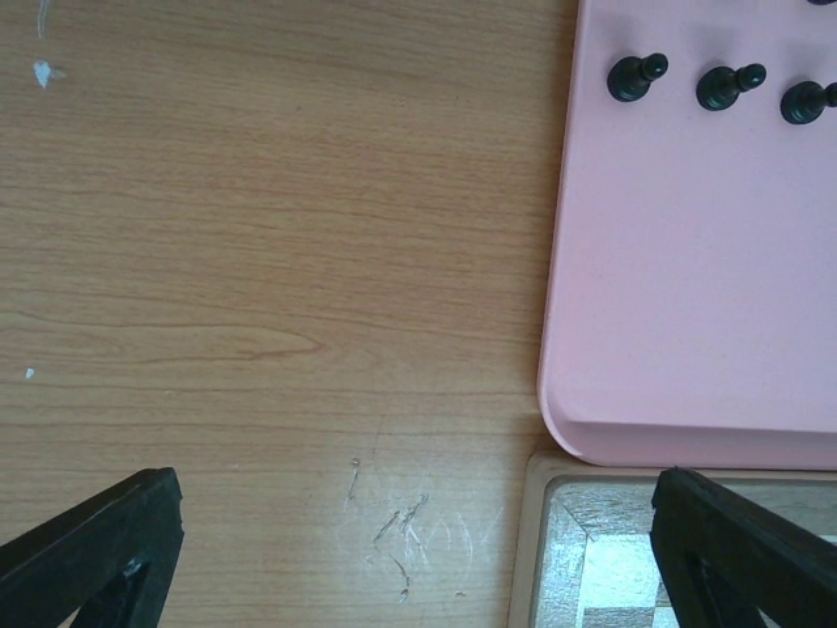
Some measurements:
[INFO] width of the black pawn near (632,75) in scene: 20 millimeters
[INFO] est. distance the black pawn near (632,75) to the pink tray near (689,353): 114 millimeters
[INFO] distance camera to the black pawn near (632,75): 183 millimeters
